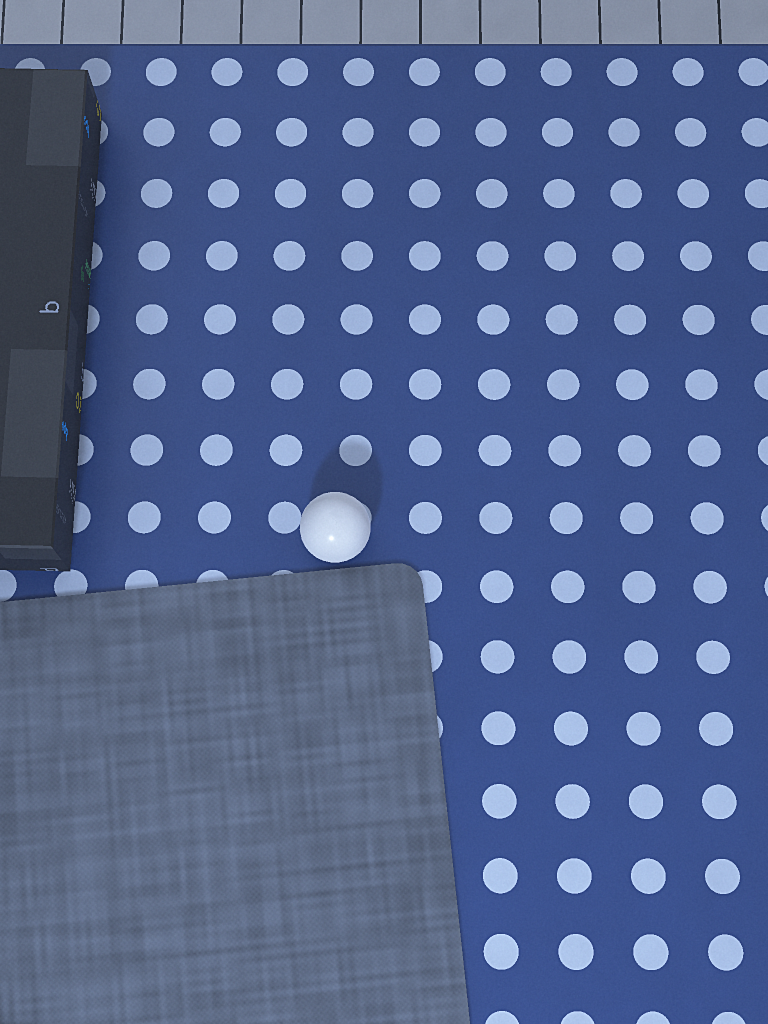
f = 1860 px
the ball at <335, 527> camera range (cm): 64
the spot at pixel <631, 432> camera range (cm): 68
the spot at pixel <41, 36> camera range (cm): 145
